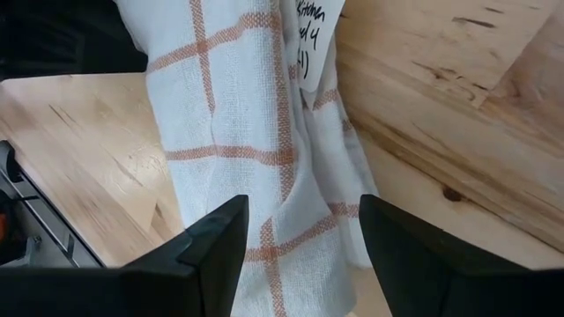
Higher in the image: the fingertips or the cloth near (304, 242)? The fingertips are higher in the image.
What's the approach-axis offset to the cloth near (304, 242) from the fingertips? The cloth near (304, 242): 14mm.
